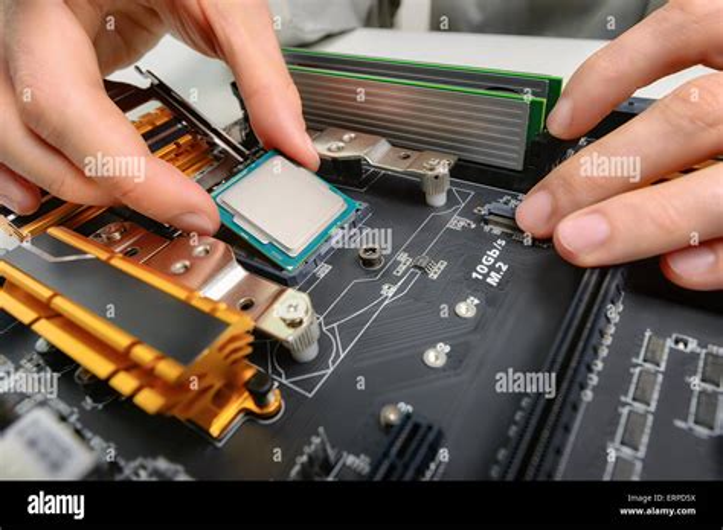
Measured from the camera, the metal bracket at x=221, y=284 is 15.4 centimeters away.
